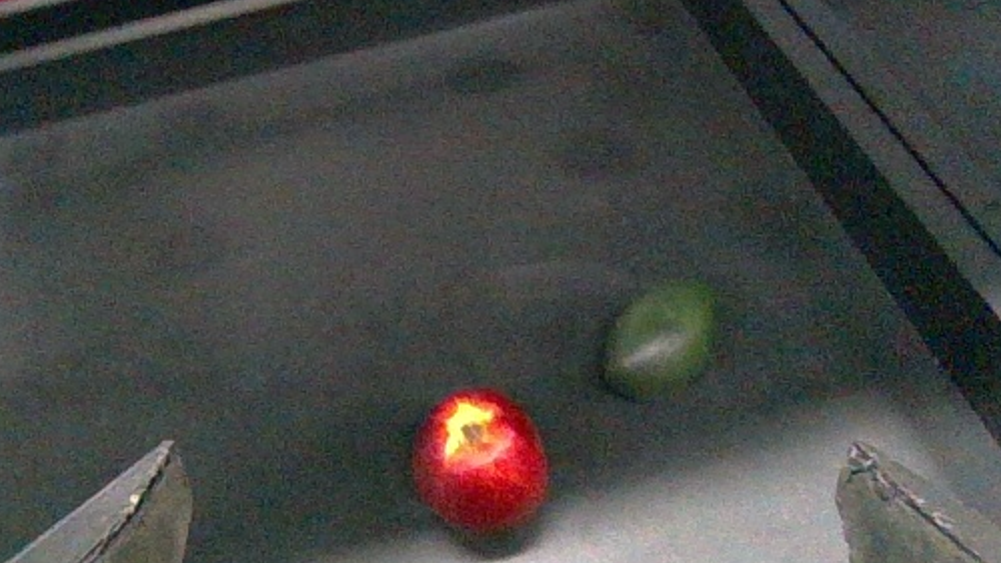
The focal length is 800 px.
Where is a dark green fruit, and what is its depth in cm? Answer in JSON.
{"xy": [659, 349], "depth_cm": 46.5}
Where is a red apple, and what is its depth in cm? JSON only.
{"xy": [477, 453], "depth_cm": 41.7}
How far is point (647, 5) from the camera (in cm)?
73.9
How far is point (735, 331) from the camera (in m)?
0.518
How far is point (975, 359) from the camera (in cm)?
45.6
